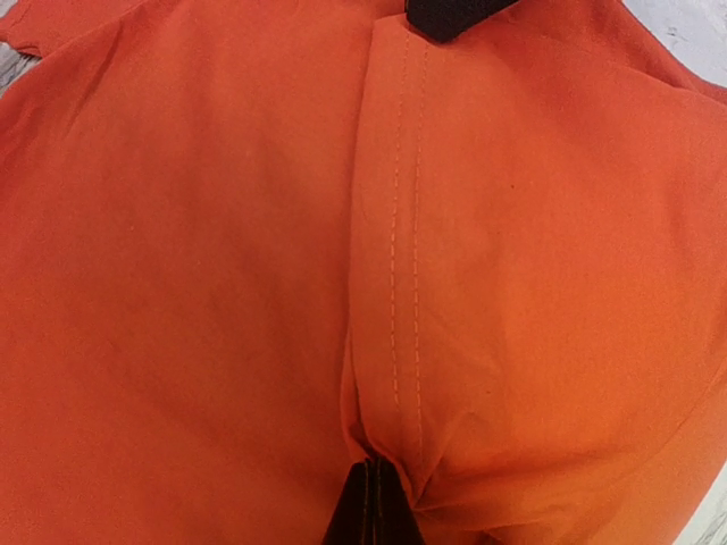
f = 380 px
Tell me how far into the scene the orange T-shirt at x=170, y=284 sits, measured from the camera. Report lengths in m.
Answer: 0.103
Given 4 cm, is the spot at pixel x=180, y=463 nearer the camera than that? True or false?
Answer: False
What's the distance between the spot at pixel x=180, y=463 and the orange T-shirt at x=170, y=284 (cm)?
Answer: 5.5
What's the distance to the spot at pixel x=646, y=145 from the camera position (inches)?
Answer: 4.3
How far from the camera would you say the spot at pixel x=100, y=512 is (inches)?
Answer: 3.7
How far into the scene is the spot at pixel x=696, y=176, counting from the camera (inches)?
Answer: 4.3
